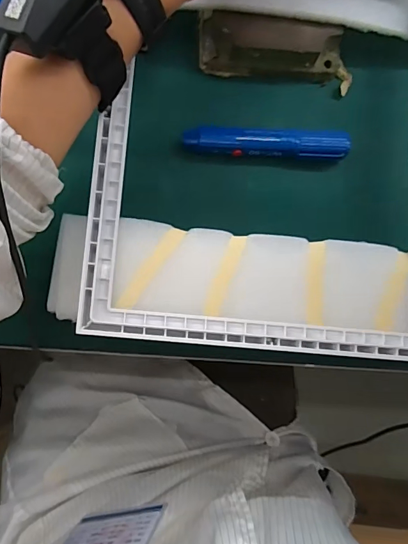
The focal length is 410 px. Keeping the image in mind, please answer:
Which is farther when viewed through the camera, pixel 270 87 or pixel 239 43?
pixel 270 87

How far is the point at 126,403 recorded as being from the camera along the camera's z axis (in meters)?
0.499

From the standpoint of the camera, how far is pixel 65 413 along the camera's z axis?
48.6cm

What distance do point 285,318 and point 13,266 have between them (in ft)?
0.659

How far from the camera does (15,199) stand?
0.244 meters

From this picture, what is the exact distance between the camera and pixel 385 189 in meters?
0.374

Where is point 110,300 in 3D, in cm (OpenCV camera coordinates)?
(-7.1, 2.2, 30.3)

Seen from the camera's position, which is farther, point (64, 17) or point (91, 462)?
point (91, 462)

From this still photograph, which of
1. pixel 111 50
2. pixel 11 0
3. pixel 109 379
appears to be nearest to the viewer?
pixel 11 0

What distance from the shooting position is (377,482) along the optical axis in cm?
104.6

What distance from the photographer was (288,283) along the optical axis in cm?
32.9

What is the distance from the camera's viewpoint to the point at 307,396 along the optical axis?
128.2 cm

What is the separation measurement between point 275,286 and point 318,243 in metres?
0.049

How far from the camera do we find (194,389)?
0.538 meters

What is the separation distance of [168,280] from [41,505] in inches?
12.01

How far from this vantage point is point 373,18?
14.74 inches

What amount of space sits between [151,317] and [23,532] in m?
0.309

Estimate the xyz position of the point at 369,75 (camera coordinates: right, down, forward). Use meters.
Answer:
(0.146, -0.177, 0.398)

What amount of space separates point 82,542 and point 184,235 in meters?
0.263

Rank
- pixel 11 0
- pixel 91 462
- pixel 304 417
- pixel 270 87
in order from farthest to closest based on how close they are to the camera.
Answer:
pixel 304 417
pixel 91 462
pixel 270 87
pixel 11 0

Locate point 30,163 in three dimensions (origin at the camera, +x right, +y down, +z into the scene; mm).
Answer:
(-103, -63, 236)

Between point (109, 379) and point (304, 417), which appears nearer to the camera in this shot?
point (109, 379)

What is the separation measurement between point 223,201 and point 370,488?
946mm
